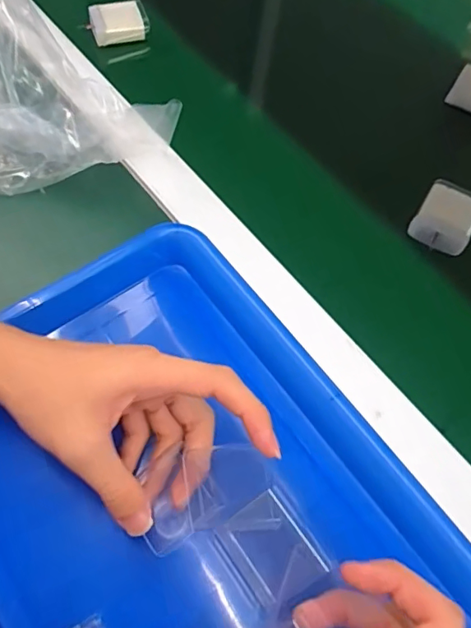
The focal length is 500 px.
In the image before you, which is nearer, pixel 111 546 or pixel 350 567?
pixel 350 567

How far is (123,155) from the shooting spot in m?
0.40

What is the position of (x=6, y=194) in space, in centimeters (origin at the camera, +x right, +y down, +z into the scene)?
(-18.3, -9.5, 38.8)

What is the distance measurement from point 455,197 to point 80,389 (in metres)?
0.32

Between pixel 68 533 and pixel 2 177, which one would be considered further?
pixel 2 177

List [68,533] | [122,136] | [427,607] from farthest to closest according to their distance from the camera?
[122,136], [68,533], [427,607]

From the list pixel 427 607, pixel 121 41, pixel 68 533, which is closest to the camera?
pixel 427 607

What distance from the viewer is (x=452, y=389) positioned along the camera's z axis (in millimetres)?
352

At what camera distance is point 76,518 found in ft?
0.97

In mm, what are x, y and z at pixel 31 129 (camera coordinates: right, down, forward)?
(-150, -135, 360)

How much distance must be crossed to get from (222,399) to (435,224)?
24.3 centimetres

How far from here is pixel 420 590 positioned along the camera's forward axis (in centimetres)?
21.9

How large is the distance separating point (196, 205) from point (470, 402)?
242 millimetres

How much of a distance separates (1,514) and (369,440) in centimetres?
22.4

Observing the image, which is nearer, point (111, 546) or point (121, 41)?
point (111, 546)

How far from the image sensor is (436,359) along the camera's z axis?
0.36 m

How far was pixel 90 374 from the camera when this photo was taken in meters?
0.25

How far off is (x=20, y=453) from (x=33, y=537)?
5.2 cm

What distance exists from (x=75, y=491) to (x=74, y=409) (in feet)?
0.30

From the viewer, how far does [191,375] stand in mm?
252

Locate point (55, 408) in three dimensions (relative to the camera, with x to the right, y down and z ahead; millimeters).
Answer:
(-90, 47, 241)

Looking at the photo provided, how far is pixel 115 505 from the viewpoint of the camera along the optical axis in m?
0.25

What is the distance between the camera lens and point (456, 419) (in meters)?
0.34
